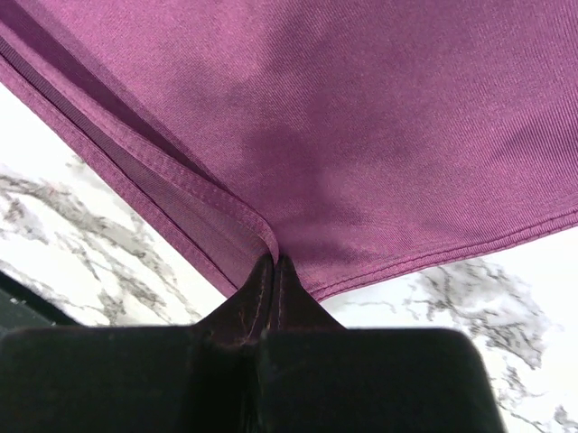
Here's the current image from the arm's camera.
viewer distance to the spot at [87, 142]: 13 cm
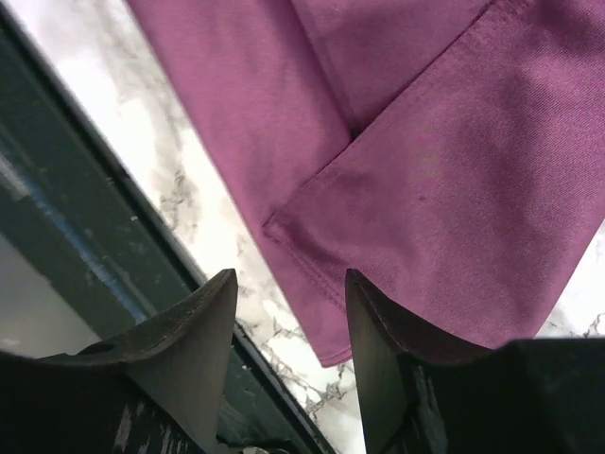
viewer distance to the spot at [587, 107]: 12 cm
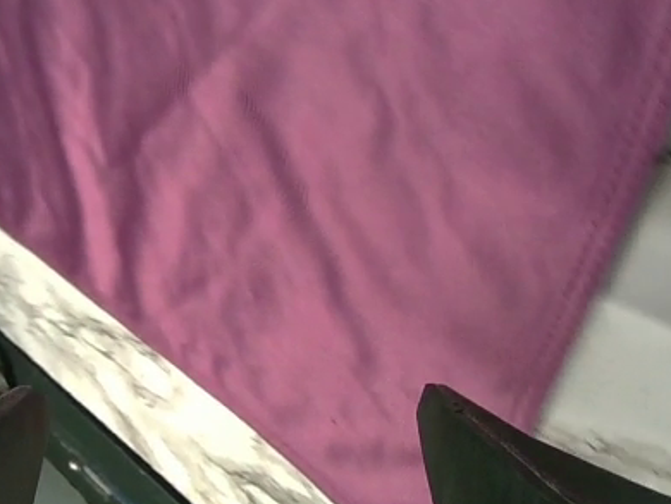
viewer distance to the spot at [14, 272]: 43 cm
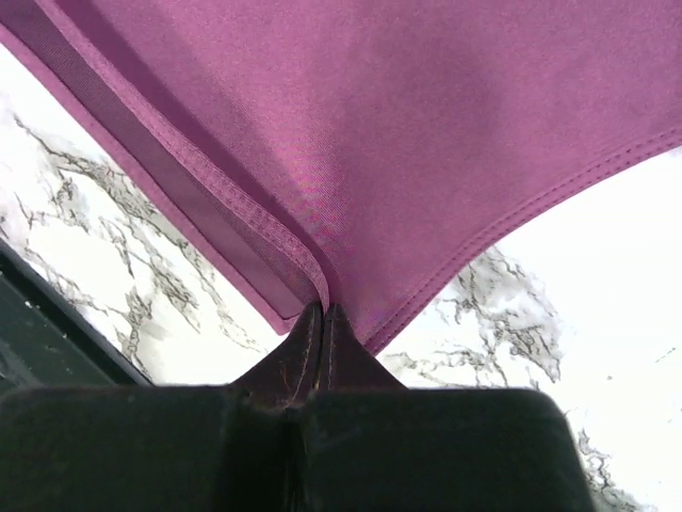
viewer distance to the spot at [60, 51]: 15 cm
